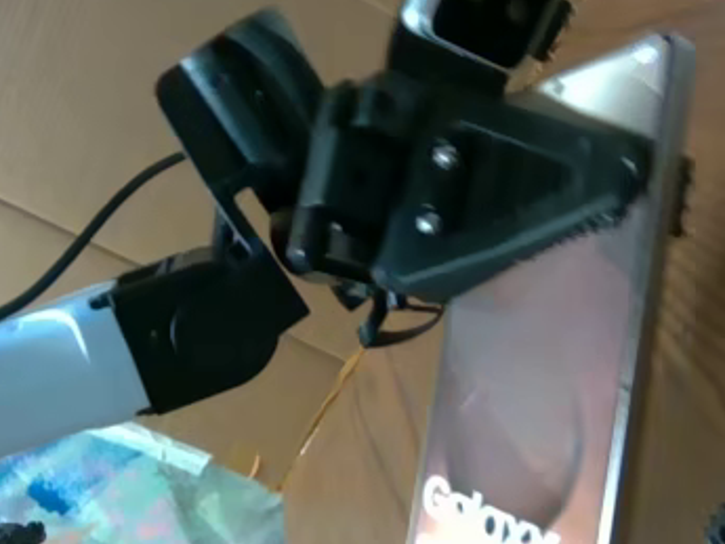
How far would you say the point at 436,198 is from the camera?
0.663 ft

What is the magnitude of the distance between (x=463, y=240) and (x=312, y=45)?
0.61 m

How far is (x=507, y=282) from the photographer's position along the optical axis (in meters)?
0.20

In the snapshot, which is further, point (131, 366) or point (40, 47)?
point (40, 47)

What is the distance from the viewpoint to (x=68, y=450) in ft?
2.93

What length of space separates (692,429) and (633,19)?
0.43 m

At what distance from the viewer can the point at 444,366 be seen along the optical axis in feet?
0.70

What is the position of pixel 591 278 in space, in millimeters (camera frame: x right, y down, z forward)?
(57, 2, 170)

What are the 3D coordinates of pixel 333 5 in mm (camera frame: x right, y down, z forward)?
(-32, -284, 742)

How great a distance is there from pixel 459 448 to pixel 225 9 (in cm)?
65.2

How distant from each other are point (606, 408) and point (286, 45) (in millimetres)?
202

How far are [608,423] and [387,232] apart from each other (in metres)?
0.09

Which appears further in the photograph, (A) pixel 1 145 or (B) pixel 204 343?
(A) pixel 1 145

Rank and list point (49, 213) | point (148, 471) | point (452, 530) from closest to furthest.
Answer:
point (452, 530) < point (49, 213) < point (148, 471)

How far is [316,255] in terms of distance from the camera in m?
0.22

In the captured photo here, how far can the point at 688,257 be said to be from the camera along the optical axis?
0.42 m

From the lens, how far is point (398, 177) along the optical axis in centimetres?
21.6

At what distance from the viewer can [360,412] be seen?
775 mm

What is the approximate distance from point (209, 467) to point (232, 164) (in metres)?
0.73

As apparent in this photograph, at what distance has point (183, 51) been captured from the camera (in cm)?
74.2

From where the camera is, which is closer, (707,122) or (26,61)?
(707,122)

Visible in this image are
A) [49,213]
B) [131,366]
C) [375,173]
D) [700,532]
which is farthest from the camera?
[49,213]

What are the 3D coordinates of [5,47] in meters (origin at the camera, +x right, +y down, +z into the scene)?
(-0.377, -0.236, 0.723)
